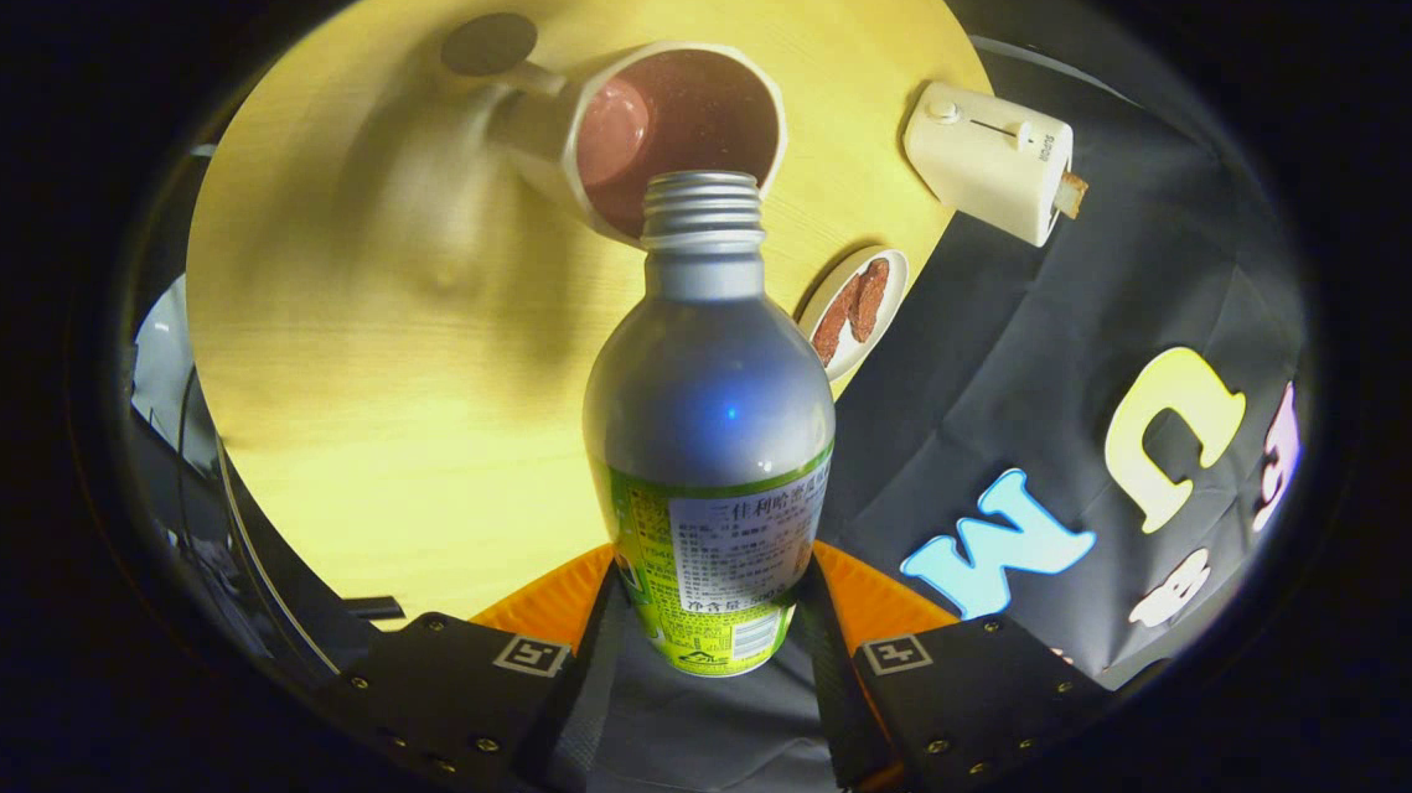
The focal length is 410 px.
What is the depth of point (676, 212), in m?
0.08
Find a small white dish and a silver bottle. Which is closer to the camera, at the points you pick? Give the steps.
Small white dish: pixel (851, 353), depth ≈ 52.9 cm
Silver bottle: pixel (708, 397), depth ≈ 7.7 cm
Comparison: 7.7 < 52.9
Answer: silver bottle
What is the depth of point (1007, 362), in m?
0.56
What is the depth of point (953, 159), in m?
0.28
